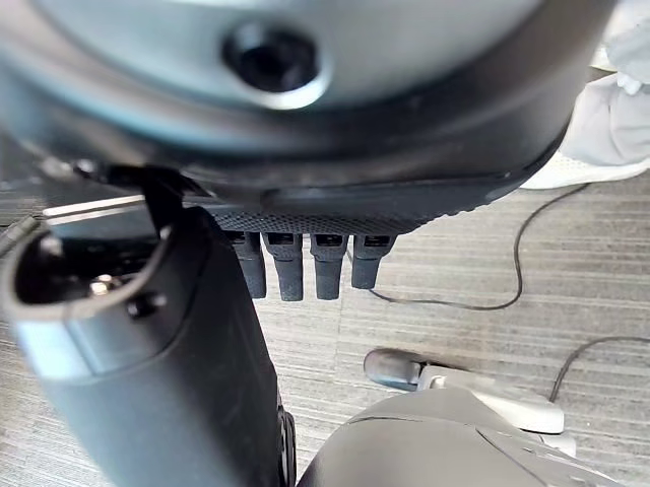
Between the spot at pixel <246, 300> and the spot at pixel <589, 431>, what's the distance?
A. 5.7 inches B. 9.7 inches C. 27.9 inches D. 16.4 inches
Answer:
C.
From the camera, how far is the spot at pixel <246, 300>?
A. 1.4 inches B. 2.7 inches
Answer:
B.
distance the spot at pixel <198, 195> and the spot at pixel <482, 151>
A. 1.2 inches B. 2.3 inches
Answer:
B.
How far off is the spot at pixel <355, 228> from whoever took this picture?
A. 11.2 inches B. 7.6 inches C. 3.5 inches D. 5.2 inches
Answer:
C.
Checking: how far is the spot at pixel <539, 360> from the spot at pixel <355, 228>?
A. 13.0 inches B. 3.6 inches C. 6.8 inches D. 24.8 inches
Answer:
D.
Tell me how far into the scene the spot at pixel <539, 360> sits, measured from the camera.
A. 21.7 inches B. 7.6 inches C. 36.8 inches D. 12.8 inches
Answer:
A.
